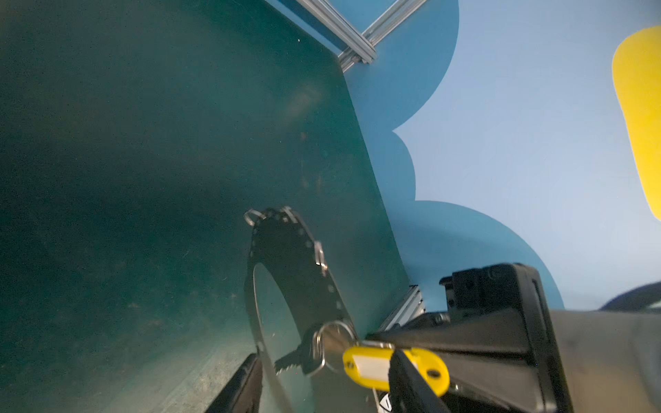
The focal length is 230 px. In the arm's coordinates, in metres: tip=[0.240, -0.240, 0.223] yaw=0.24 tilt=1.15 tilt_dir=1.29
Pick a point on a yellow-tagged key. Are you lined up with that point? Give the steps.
Yellow-tagged key: pixel (366, 360)
Spot straight below the gripper: (158, 357)
Error right in the image ≈ 0.033 m
Error up in the image ≈ 0.001 m
Image right, in the arm's axes = (cos(yaw), sin(yaw)) = (cos(0.24), sin(0.24)) = (0.971, 0.238)
Image up, in the arm's axes = (-sin(yaw), cos(yaw)) = (-0.238, 0.971)
Move = error right × image right + error up × image up = 0.033 × (0.971, 0.238) + 0.001 × (-0.238, 0.971) = (0.032, 0.009) m
New position = tip + move = (0.240, -0.240) + (0.032, 0.009) = (0.272, -0.231) m
Length of the move = √(0.032² + 0.009²) = 0.033 m
Lined up (within 0.02 m)? 0.033 ≥ 0.02, so no
